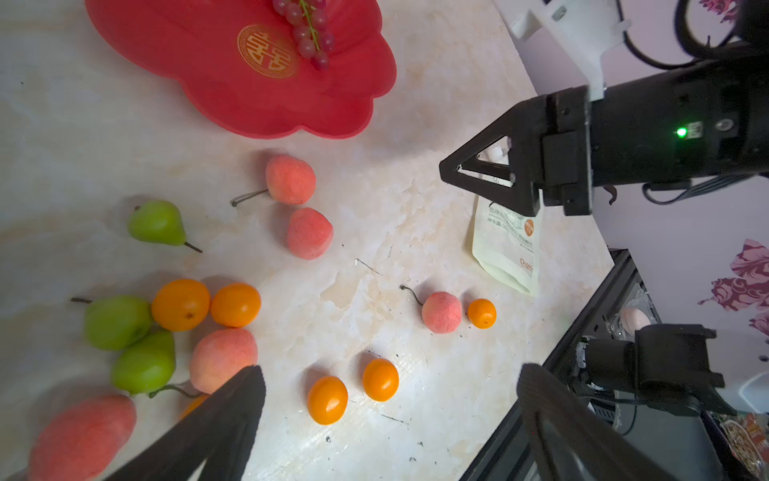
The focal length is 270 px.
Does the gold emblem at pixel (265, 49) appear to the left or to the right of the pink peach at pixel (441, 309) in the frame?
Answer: Left
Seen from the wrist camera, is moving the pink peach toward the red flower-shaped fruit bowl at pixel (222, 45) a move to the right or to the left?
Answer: Left
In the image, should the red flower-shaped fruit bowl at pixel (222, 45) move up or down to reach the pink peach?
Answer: Down
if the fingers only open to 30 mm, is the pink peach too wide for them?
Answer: Yep
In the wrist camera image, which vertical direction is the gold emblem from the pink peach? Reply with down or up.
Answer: Up
